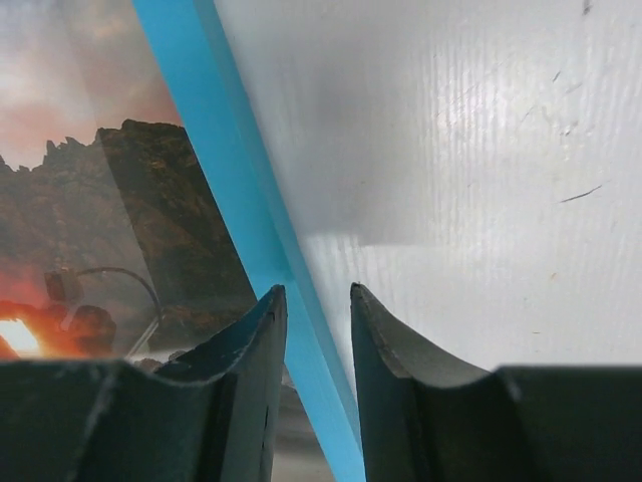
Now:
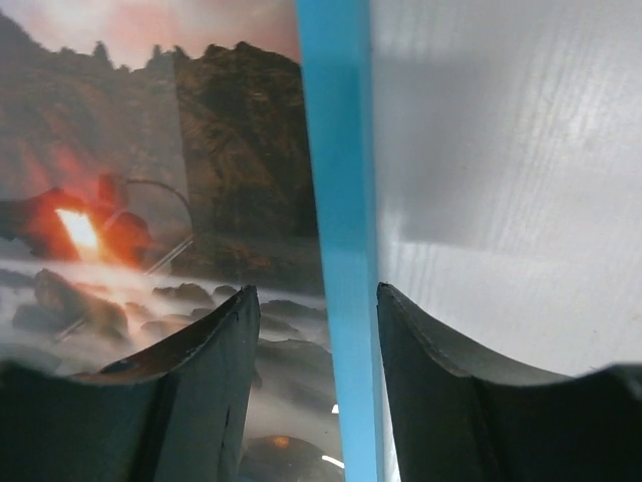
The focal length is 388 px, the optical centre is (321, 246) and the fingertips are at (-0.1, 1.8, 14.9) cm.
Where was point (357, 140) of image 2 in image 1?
[255, 180]
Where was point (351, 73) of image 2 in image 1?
[233, 123]
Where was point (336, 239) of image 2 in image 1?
[262, 276]
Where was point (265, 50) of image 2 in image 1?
[150, 122]
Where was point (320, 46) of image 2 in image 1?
[196, 108]
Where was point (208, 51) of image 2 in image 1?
[98, 135]
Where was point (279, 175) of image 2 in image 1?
[196, 231]
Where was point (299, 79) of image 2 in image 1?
[188, 141]
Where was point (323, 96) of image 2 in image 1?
[212, 151]
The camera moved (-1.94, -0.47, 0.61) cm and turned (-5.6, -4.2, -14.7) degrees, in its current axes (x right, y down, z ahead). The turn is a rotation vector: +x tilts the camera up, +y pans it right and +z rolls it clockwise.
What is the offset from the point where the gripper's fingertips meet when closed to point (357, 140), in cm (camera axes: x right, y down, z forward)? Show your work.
Same point in image 1: (255, 180)
Lens distortion: small
Corrected for the turn = (255, 180) rotated by (5.6, 4.2, 14.7) degrees = (306, 130)
Disparity in x = 306 − 357 = -51 px
Pixels from centre = 306 − 321 = -15 px
Depth = (focal length × move right − pixels from centre × move ahead) ÷ disparity = (388 × (-1.94) − (-15) × 0.61) ÷ (-51) = (-752.72 − (-9.15)) ÷ (-51) = -743.57 ÷ (-51) = 14.6 cm
Right of the camera = (x − centre x) × depth ÷ focal length = (357 − 321) × 14.6 ÷ 388 = 1.4 cm
Down from the camera = (y − centre y) × depth ÷ focal length = (140 − 246) × 14.6 ÷ 388 = -4.0 cm
Offset = (right, down, depth) − fingertips = (1.4, -4.0, 14.6) − (-0.1, 1.8, 14.9) = (1.5, -5.8, -0.3) cm
Between the fingers? no
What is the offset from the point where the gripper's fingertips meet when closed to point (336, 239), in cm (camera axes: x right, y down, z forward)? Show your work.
Same point in image 1: (262, 276)
Lens distortion: small
Corrected for the turn = (262, 276) rotated by (5.6, 4.2, 14.7) degrees = (290, 226)
Disparity in x = 290 − 336 = -46 px
Pixels from centre = 290 − 321 = -31 px
Depth = (focal length × move right − pixels from centre × move ahead) ÷ disparity = (388 × (-1.94) − (-31) × 0.61) ÷ (-46) = (-752.72 − (-18.91)) ÷ (-46) = -733.81 ÷ (-46) = 16.0 cm
Right of the camera = (x − centre x) × depth ÷ focal length = (336 − 321) × 16.0 ÷ 388 = 0.6 cm
Down from the camera = (y − centre y) × depth ÷ focal length = (239 − 246) × 16.0 ÷ 388 = -0.3 cm
Offset = (right, down, depth) − fingertips = (0.6, -0.3, 16.0) − (-0.1, 1.8, 14.9) = (0.7, -2.1, 1.1) cm
Between the fingers? no
